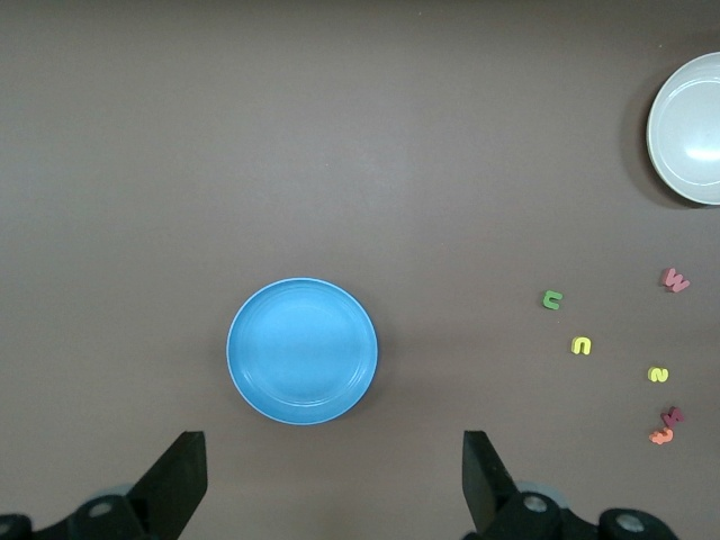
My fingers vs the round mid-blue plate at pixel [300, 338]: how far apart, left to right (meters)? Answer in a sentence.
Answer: For the fingers to line up with the round mid-blue plate, the hand should shift 0.075 m to the left.
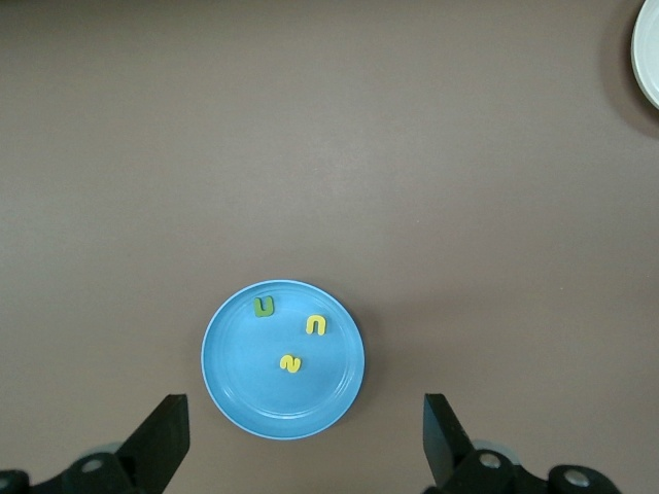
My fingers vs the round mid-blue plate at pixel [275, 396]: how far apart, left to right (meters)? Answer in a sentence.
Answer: For the fingers to line up with the round mid-blue plate, the hand should shift 0.062 m to the left.
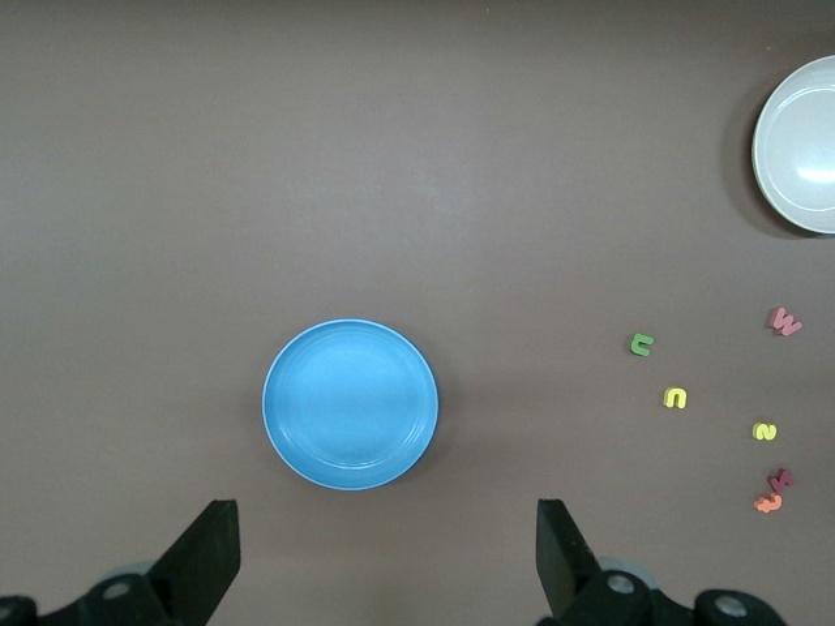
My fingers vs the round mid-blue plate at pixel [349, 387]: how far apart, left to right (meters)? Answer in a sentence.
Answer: For the fingers to line up with the round mid-blue plate, the hand should shift 0.074 m to the left.
